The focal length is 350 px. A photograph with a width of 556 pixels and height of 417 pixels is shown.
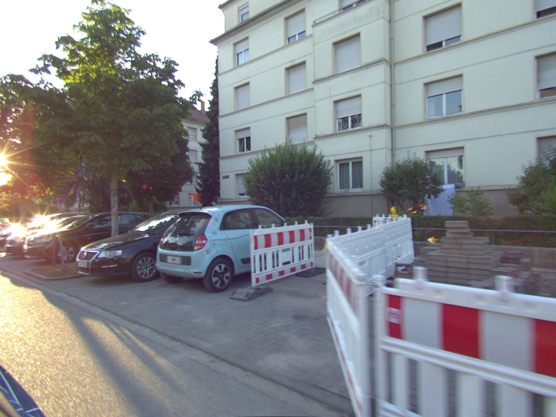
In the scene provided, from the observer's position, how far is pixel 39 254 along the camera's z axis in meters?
10.2

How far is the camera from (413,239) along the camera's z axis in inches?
301

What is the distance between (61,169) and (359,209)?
602 inches

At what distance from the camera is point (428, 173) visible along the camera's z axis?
13432 mm

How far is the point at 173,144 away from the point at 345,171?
10185 millimetres

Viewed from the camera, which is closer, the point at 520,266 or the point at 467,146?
the point at 520,266

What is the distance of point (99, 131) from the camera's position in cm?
895

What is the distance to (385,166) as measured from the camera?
639 inches

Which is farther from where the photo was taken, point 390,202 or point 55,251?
point 390,202

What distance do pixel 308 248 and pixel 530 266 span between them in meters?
3.95

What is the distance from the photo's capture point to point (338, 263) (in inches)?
340

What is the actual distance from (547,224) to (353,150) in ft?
34.7

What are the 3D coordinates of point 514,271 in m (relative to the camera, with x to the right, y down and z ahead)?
(2.95, 0.76, 4.32)

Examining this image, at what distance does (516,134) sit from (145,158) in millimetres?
13681

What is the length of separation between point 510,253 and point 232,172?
819 inches

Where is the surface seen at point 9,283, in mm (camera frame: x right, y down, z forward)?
(-6164, 1675, 8013)

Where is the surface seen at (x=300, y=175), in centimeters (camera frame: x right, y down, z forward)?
(104, -144, 1560)

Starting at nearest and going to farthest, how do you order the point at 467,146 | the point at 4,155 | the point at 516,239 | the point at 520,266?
the point at 520,266, the point at 516,239, the point at 467,146, the point at 4,155

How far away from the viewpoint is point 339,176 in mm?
18215

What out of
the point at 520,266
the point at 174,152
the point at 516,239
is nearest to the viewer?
the point at 520,266

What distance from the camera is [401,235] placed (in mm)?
8344

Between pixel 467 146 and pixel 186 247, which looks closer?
pixel 186 247

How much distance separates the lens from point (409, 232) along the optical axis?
294 inches
